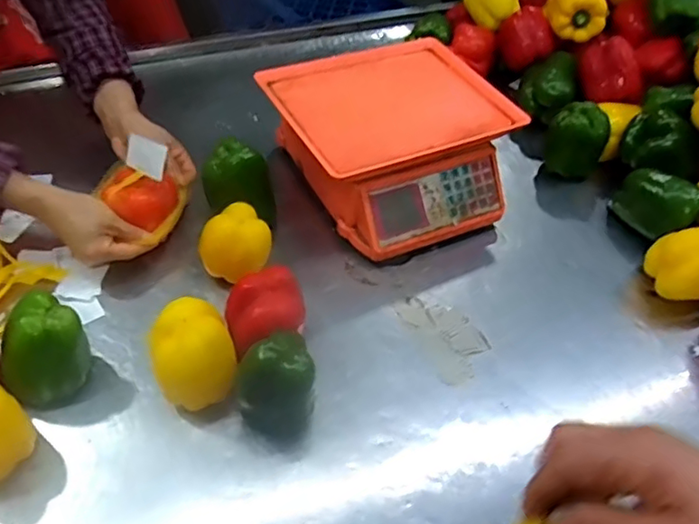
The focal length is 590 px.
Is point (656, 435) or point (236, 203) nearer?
point (656, 435)

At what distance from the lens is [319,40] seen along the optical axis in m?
1.091

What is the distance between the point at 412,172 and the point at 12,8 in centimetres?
66.0

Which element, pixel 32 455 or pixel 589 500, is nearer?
pixel 589 500

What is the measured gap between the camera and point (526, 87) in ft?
3.042

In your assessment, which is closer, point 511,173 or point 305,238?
point 305,238

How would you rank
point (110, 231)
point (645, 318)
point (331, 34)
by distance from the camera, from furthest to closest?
1. point (331, 34)
2. point (645, 318)
3. point (110, 231)

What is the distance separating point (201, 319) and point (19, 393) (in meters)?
0.197

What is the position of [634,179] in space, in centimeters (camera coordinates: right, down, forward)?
(39.5, -11.5, 81.5)

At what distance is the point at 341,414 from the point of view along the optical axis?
611 mm

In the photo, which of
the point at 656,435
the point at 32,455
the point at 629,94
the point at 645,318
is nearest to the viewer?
the point at 656,435

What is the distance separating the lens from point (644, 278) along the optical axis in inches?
30.00

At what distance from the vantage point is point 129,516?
53.0 centimetres

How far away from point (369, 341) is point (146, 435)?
0.252m

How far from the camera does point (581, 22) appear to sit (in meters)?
0.929

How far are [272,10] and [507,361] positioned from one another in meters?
2.075

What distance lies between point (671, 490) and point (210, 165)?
0.567 m

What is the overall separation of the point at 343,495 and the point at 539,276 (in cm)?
37.6

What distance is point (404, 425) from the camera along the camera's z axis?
603mm

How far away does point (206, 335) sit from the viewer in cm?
53.9

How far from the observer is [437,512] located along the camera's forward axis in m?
0.541

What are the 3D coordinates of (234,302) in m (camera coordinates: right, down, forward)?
(-0.116, 0.040, 0.590)

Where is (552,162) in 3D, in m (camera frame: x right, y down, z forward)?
(0.308, -0.151, 0.891)
